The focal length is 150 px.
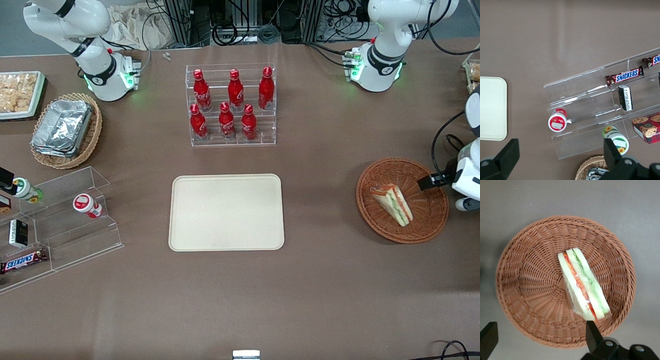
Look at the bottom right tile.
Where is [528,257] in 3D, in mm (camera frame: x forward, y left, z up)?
(342, 95, 28)

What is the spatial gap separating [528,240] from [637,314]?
0.318 meters

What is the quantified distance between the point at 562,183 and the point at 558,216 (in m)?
0.090

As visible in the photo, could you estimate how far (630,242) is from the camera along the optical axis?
1.145 feet

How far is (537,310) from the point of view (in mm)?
369

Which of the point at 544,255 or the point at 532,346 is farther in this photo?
the point at 532,346

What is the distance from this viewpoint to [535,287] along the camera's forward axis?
0.354 meters

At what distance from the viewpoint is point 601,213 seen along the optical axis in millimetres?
335

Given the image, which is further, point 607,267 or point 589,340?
point 607,267

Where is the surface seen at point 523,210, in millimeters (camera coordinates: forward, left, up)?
(331, 104, 132)

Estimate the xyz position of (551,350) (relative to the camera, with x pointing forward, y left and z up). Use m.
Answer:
(0.412, 0.053, -0.224)

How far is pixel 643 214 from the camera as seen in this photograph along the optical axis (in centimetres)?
33.6

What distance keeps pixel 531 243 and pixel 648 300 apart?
1.024 ft

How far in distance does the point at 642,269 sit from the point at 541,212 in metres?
0.265

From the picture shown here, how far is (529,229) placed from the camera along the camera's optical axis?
11.31 inches

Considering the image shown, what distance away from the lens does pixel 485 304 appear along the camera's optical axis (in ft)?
1.248

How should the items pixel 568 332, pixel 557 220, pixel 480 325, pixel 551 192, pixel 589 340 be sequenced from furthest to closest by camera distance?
1. pixel 480 325
2. pixel 568 332
3. pixel 551 192
4. pixel 557 220
5. pixel 589 340

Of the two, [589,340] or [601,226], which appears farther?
[601,226]

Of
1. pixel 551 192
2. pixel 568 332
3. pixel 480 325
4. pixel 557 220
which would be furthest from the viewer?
pixel 480 325

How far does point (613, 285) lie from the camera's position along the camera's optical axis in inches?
13.95

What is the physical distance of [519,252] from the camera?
1.051 feet

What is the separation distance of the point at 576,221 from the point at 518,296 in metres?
0.215
